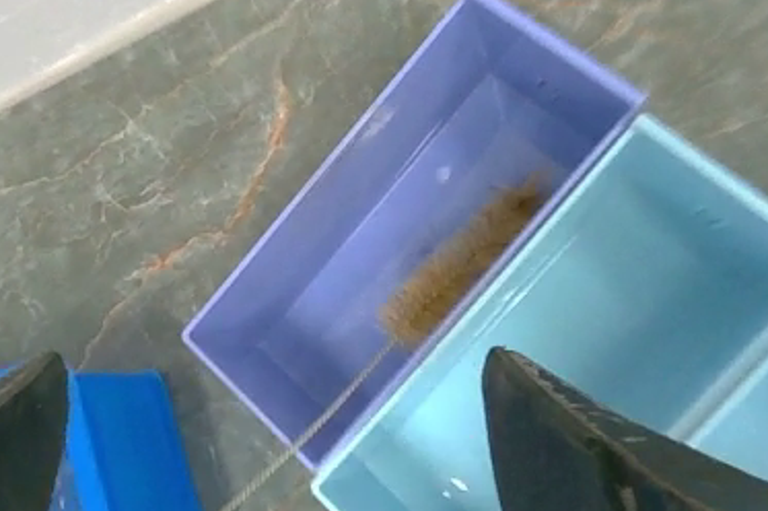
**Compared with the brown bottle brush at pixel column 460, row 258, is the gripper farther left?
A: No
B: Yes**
B

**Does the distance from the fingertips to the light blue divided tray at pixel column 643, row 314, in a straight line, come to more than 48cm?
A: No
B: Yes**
A

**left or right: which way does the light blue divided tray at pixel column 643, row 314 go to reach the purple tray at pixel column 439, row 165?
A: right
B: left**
B

